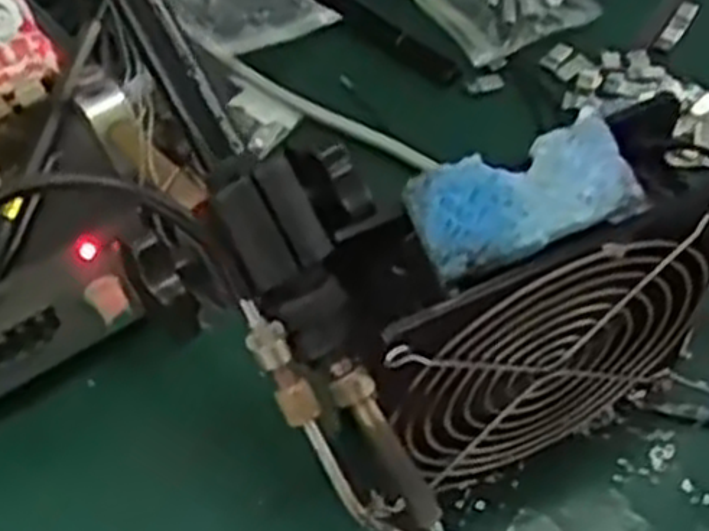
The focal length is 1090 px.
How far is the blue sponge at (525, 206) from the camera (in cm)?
30.1
